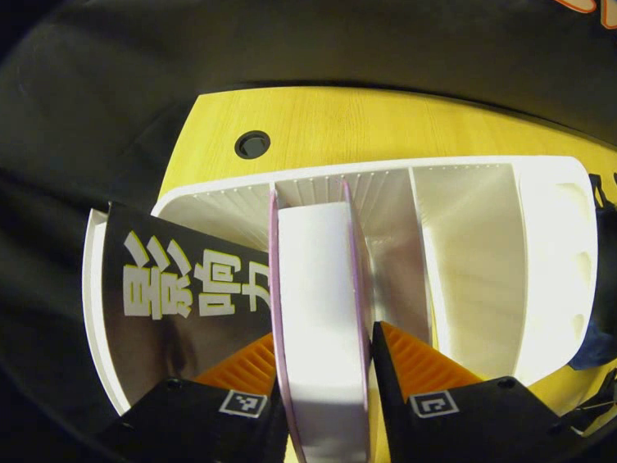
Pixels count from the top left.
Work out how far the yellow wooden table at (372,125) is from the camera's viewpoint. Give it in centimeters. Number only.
33.3
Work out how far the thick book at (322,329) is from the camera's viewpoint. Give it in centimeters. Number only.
9.3
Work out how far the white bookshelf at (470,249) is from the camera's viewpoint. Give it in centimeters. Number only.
23.2
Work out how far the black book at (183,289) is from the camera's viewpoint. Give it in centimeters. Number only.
12.2
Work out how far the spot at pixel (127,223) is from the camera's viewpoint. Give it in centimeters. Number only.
9.5
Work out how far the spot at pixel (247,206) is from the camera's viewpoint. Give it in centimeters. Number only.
17.5
